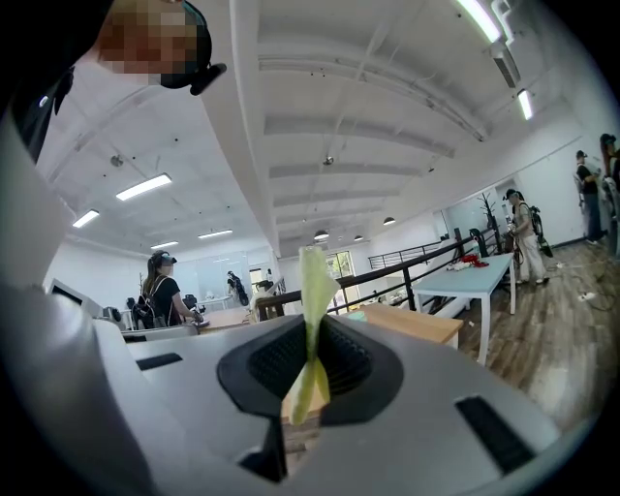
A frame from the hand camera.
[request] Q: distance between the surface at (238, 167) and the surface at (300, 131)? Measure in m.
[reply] 1.78m
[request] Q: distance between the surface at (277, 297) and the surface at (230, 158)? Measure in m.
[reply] 1.25m
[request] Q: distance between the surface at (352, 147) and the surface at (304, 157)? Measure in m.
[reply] 1.21m
